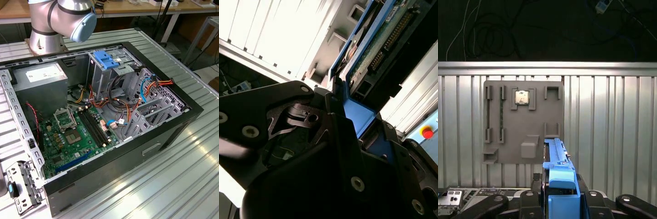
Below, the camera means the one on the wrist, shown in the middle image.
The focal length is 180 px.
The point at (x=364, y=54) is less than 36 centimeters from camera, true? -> yep
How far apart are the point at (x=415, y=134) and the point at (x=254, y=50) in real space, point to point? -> about 50.6 centimeters
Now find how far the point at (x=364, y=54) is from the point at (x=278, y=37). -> about 35.2 centimeters
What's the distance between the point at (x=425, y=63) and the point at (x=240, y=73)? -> about 129.8 centimeters
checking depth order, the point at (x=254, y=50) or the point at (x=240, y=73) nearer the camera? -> the point at (x=254, y=50)
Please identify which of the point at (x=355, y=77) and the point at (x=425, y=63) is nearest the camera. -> the point at (x=355, y=77)
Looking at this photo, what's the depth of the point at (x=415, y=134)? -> about 52.8 centimeters
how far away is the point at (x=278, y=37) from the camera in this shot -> about 44.0 centimeters
